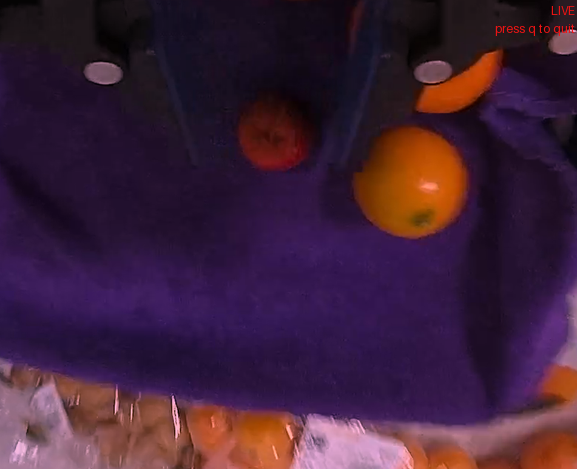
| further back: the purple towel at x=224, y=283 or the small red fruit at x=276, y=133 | The purple towel. |
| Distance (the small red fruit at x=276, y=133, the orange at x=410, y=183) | 0.042 m. |
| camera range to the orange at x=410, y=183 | 0.123 m. |
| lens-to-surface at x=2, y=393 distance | 0.208 m. |
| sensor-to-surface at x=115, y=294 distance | 0.204 m. |
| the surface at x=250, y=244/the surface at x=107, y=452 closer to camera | The surface at x=250, y=244. |
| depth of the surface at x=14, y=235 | 0.196 m. |
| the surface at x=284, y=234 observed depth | 0.173 m. |
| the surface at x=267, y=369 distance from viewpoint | 0.188 m. |
